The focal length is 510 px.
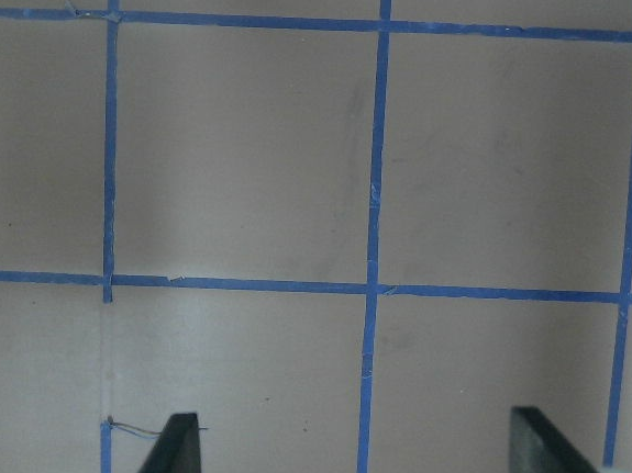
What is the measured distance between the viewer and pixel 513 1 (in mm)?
457

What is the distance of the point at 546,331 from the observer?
0.484 m

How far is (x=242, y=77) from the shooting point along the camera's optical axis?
18.13 inches

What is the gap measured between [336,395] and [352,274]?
4.62 inches

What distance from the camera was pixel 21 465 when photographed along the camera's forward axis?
0.490m

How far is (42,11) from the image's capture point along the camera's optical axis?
1.488ft

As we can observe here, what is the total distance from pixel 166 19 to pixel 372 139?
0.699ft

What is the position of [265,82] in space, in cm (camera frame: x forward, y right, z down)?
(46.1, -4.6, -13.9)

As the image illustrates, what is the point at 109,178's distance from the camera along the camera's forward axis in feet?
1.532

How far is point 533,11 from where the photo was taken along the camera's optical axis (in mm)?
458

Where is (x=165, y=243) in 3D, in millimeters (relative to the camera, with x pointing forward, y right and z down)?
(473, -139, 6)

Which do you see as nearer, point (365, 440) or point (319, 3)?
point (319, 3)

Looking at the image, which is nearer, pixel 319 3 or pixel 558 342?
pixel 319 3

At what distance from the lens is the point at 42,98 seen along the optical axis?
1.509 feet

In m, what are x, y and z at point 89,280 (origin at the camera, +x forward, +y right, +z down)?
(0.475, -0.211, 0.041)

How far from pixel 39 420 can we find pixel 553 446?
0.503m

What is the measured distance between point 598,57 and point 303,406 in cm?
42.2

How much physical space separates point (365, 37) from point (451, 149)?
0.417 ft

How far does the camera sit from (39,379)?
1.584ft

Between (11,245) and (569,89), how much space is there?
20.95 inches
